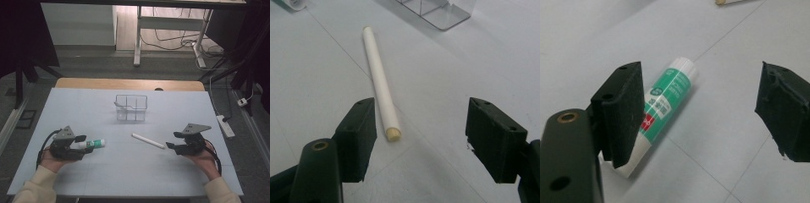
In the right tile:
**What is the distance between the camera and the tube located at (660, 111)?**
14.9 centimetres.

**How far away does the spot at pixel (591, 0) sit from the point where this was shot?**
23.5 centimetres.

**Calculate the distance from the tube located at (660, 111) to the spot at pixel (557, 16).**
15.6 centimetres.

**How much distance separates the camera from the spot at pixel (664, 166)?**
15.3 centimetres.

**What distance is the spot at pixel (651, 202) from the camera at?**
14.1 centimetres.

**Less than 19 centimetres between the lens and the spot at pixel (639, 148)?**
Yes.

